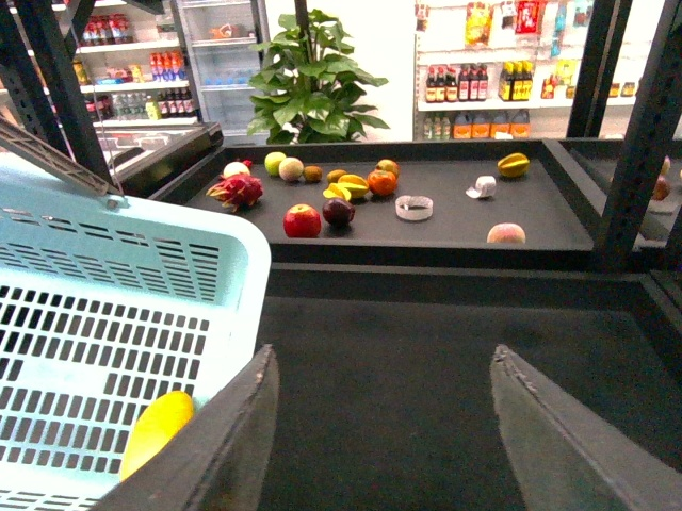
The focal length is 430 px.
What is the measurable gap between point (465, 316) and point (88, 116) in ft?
2.73

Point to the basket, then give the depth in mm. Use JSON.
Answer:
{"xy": [129, 257], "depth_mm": 407}

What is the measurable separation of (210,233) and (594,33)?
1.79m

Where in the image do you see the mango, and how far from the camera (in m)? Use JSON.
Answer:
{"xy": [158, 431], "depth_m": 0.390}

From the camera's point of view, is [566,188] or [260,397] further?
[566,188]

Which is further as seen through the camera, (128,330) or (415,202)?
(415,202)

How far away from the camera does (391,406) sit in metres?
0.61

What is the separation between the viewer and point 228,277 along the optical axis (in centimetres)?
41.6

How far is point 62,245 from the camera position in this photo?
40.0cm

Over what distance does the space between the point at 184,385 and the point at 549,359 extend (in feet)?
1.76

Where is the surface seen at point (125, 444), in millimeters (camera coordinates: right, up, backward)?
(-227, -193, -441)

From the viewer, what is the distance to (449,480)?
1.697 feet

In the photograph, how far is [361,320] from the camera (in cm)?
77.3

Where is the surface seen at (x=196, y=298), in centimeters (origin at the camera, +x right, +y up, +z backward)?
(-16.6, -4.4, -48.5)

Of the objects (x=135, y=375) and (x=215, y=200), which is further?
(x=215, y=200)

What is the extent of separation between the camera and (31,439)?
0.45m

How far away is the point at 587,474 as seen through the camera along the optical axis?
6.5 centimetres

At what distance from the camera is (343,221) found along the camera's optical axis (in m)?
1.10

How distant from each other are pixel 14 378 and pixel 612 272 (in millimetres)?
902

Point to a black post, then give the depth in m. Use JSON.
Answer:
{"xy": [634, 139], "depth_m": 0.626}
